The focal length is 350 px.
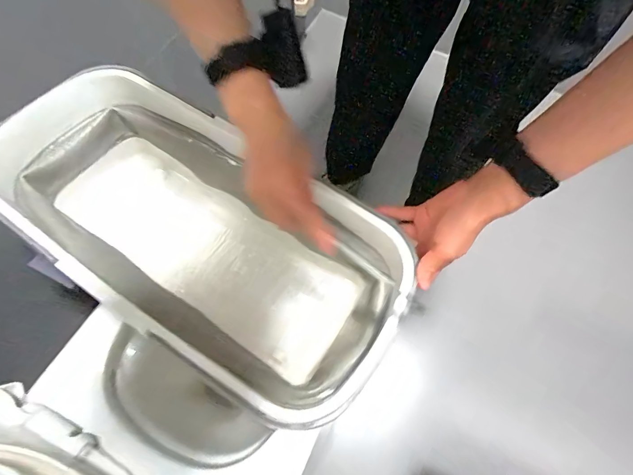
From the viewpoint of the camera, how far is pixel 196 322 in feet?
1.514

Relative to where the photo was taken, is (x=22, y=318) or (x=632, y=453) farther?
(x=632, y=453)

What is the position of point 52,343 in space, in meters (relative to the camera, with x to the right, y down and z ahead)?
(-0.460, 0.185, 0.636)

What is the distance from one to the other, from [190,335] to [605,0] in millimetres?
641

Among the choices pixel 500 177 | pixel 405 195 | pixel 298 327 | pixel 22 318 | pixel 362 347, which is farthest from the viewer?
pixel 405 195

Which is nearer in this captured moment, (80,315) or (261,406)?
(261,406)

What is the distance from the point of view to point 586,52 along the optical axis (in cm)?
43.2

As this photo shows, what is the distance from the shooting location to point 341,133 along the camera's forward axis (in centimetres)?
65.1

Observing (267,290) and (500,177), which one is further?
(267,290)

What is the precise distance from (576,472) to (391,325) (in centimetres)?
121.3

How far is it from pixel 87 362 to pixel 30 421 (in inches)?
4.32

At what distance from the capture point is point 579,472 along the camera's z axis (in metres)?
1.077

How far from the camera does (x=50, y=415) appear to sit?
0.437 m

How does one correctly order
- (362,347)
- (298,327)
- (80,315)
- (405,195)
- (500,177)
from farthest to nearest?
(405,195)
(80,315)
(298,327)
(362,347)
(500,177)

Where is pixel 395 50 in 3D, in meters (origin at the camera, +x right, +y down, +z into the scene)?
(0.130, -0.302, 0.569)

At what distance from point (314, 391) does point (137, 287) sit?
258 mm

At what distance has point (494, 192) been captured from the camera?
0.335 meters

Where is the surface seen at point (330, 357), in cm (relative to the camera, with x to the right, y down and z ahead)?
(1.8, 14.5, 42.8)

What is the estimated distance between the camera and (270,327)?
0.514 metres

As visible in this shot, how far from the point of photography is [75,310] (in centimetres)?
67.5

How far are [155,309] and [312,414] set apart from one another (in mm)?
245

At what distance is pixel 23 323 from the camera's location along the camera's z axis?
0.592m

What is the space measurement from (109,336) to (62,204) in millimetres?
216
